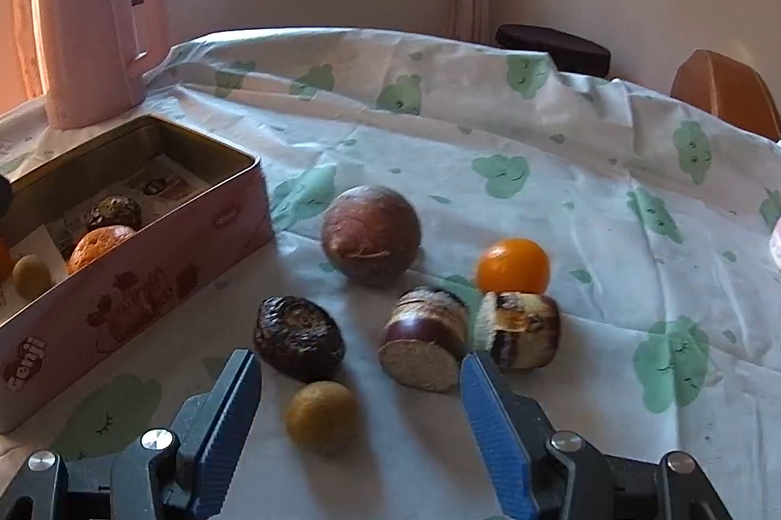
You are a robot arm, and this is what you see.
Would you mind estimating how wide the round purple fruit at <370, 233> is (millimeters)? Roughly is fine.
Approx. 47 mm.

closest to cam between the round purple fruit at <370, 233> and the dark wrinkled fruit at <298, 336>?
The dark wrinkled fruit.

So how far away from us is the pink tin box in this picture (millimeters)? Roughly is fine.
Approx. 171 mm.

Which is the more distant of the small yellow fruit at <320, 417> and the round table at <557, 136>?
The round table.

Determine the distance from the pink tin box at <129, 305> to the small yellow fruit at <320, 417>. I need it in millimeters. Roughly is fine.
Approx. 106 mm.

